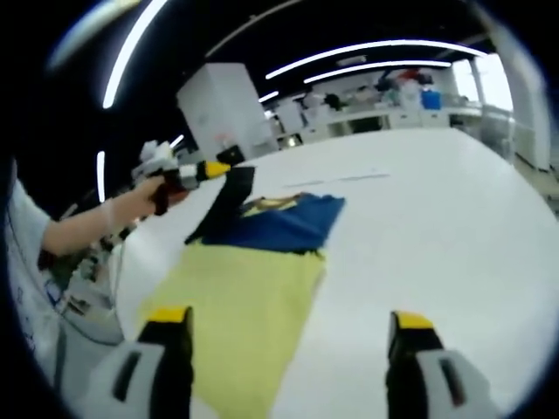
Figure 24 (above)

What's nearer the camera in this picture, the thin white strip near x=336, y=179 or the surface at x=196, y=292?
The nearer one is the surface at x=196, y=292.
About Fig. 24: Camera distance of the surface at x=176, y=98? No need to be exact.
About 235 centimeters from the camera.
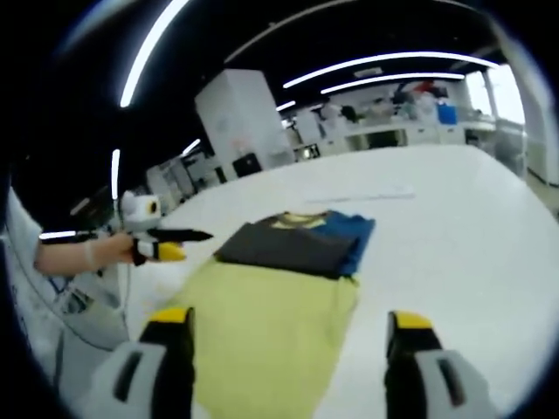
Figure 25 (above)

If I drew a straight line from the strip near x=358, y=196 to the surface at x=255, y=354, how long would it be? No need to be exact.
Roughly 42 centimeters in a straight line.
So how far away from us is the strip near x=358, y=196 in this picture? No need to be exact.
Looks like 44 centimeters.
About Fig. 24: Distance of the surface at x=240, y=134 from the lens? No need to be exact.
About 257 centimeters.
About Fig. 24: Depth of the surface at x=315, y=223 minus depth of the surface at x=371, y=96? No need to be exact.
Around -362 centimeters, I think.
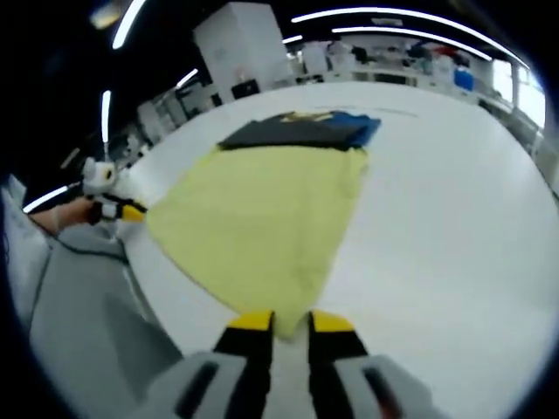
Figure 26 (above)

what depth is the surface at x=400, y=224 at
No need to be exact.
It's about 15 centimeters away.
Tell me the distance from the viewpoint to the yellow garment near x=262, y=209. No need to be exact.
Maybe 20 centimeters.
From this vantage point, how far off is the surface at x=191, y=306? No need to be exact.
Estimated at 15 centimeters.
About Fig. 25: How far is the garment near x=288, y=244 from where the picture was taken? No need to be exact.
About 35 centimeters.
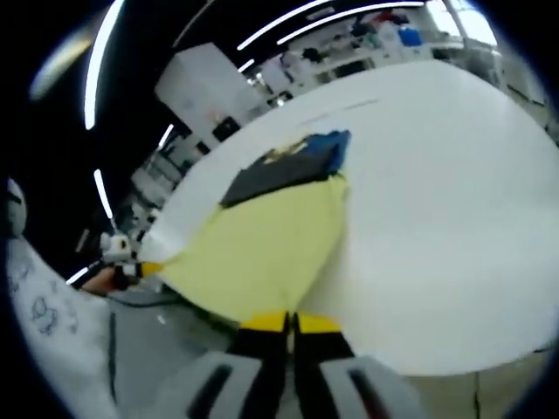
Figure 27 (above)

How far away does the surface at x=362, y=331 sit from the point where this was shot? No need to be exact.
Roughly 13 centimeters from the viewpoint.
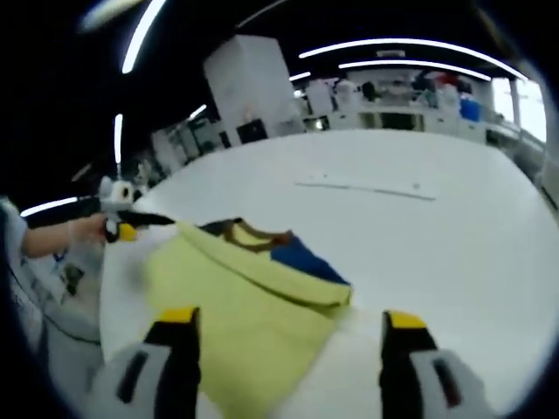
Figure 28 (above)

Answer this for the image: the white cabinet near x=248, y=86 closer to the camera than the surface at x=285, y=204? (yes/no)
no
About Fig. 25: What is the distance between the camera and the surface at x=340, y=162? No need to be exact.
I'd say 82 centimeters.
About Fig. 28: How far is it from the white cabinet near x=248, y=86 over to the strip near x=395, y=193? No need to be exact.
Looks like 282 centimeters.
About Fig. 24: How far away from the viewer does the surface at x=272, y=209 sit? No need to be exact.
42 centimeters, roughly.
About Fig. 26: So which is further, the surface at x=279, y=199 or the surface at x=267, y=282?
the surface at x=279, y=199
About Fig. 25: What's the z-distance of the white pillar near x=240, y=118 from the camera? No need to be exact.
It's 247 centimeters away.
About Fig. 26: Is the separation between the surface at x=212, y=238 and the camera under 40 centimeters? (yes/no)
yes
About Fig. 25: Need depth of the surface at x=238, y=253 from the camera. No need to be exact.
The camera is 38 centimeters from the surface at x=238, y=253.
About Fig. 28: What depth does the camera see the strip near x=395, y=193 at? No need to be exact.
Roughly 29 centimeters.
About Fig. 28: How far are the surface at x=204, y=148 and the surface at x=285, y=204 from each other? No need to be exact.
They're about 589 centimeters apart.
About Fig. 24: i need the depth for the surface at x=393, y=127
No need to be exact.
Depth: 168 centimeters.
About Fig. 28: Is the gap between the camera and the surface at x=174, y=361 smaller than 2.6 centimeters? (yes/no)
no
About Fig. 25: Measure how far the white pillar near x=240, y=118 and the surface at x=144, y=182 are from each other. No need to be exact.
I get 426 centimeters.
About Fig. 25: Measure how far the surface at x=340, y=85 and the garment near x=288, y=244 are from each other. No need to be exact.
Estimated: 640 centimeters.
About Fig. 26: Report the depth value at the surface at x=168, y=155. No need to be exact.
Close to 61 centimeters.
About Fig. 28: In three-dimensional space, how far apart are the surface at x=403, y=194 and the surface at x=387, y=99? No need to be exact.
Somewhere around 514 centimeters.
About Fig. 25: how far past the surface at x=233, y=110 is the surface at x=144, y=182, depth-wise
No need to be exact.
Roughly 195 centimeters.
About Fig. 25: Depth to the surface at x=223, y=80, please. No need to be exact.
218 centimeters, roughly.
